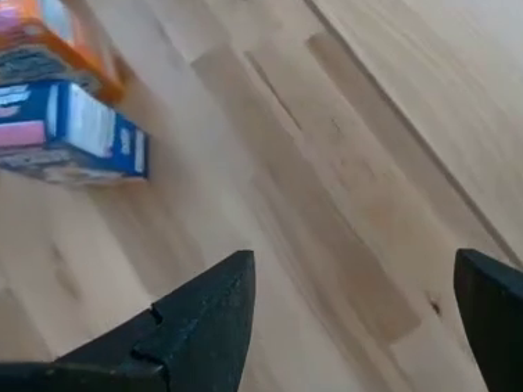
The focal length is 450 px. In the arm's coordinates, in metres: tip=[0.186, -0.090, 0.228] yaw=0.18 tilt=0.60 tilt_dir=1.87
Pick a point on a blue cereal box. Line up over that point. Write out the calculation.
Blue cereal box: at (33, 128)
Where the gripper would land: (357, 287)
Offset right in the image ≈ -0.184 m
Offset up in the image ≈ 0.085 m
Image right, in the arm's axes = (cos(yaw), sin(yaw)) = (cos(0.18), sin(0.18)) = (0.984, 0.179)
Image up, in the arm's axes = (-sin(yaw), cos(yaw)) = (-0.179, 0.984)
Move = offset right · image right + offset up · image up = -0.184 · (0.984, 0.179) + 0.085 · (-0.179, 0.984) = (-0.196, 0.051) m
Target = tip + move = (0.186, -0.090) + (-0.196, 0.051) = (-0.010, -0.039) m
Length of the move = √((-0.196)² + 0.051²) = 0.203 m
Lined up already (within 0.02 m)? 0.203 ≥ 0.02, so no
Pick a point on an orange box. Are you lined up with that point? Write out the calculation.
Orange box: at (9, 36)
Where the gripper would land: (357, 287)
Offset right in the image ≈ -0.218 m
Offset up in the image ≈ 0.150 m
Image right, in the arm's axes = (cos(yaw), sin(yaw)) = (cos(0.18), sin(0.18)) = (0.984, 0.179)
Image up, in the arm's axes = (-sin(yaw), cos(yaw)) = (-0.179, 0.984)
Move = offset right · image right + offset up · image up = -0.218 · (0.984, 0.179) + 0.150 · (-0.179, 0.984) = (-0.241, 0.109) m
Target = tip + move = (0.186, -0.090) + (-0.241, 0.109) = (-0.055, 0.019) m
Length of the move = √((-0.241)² + 0.109²) = 0.265 m
Lined up (within 0.02 m)? 0.265 ≥ 0.02, so no
